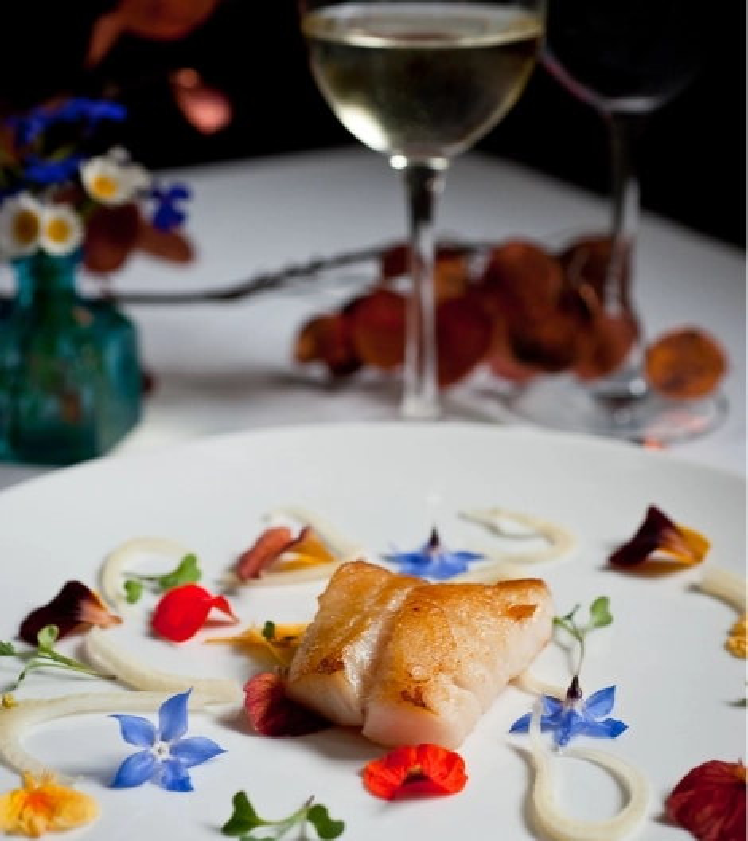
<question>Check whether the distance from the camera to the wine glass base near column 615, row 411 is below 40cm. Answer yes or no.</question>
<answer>No.</answer>
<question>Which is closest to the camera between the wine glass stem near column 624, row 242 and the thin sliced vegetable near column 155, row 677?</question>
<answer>The thin sliced vegetable.</answer>
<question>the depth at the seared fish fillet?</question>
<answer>About 51.4cm.</answer>
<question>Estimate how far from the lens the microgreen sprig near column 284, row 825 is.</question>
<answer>About 48.3cm.</answer>
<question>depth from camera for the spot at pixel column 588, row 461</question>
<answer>About 64.0cm.</answer>
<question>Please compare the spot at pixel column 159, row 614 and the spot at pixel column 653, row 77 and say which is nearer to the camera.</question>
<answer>The spot at pixel column 159, row 614.</answer>
